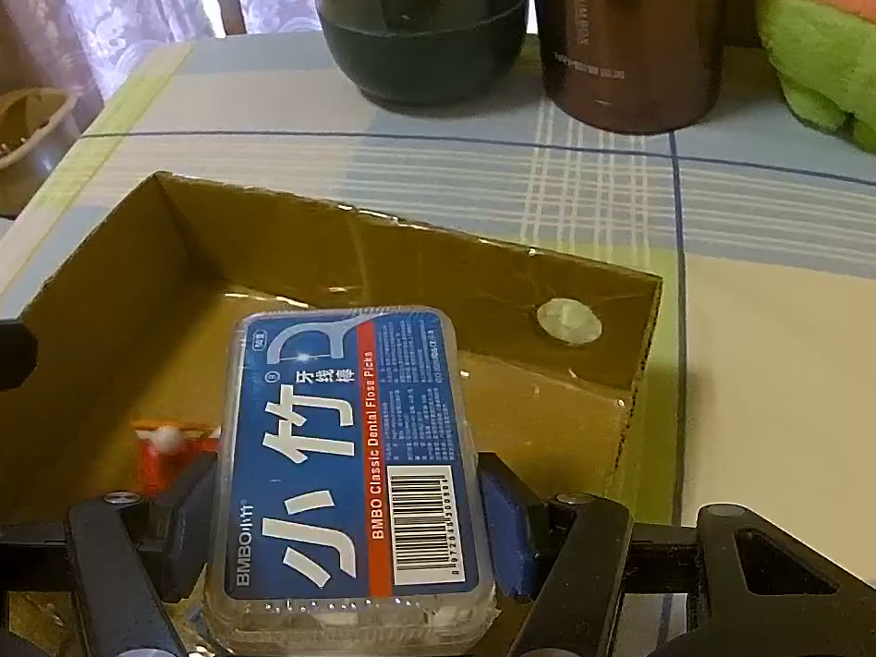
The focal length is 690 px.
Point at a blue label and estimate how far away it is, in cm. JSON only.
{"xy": [349, 457], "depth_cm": 12.5}
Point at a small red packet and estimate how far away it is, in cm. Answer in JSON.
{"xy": [164, 448], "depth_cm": 23.2}
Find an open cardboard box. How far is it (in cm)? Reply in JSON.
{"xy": [405, 226], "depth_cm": 24.4}
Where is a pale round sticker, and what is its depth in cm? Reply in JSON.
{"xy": [568, 321], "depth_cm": 23.7}
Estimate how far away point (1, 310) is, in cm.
35.3
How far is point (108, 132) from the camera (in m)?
0.454
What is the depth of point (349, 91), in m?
0.427
